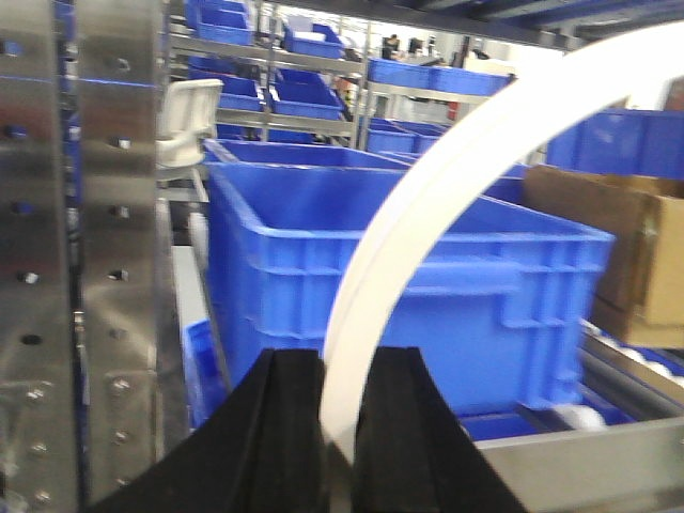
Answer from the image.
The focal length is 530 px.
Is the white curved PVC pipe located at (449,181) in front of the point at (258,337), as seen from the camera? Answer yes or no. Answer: yes
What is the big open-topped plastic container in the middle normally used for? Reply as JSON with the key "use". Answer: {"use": "storing and carrying items"}
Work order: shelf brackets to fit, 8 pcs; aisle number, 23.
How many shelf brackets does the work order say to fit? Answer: 8 pcs
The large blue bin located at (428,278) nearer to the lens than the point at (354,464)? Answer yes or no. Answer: no
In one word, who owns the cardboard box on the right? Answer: Unknown
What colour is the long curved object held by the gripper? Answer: White
